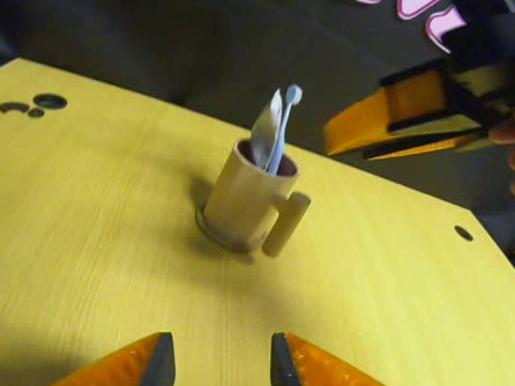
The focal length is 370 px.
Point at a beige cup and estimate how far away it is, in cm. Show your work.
Position in the image: (249, 216)
Opposite edges: (217, 180), (297, 224)
Size in the image = sqrt((297 - 217)**2 + (224 - 180)**2) = 91 px
True size ~ 9.6 cm
Depth = focal length * true size / size in the image = 370 * 9.6 / 91 = 39.0 cm
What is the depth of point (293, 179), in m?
0.366
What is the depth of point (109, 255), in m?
0.326
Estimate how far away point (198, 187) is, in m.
0.479
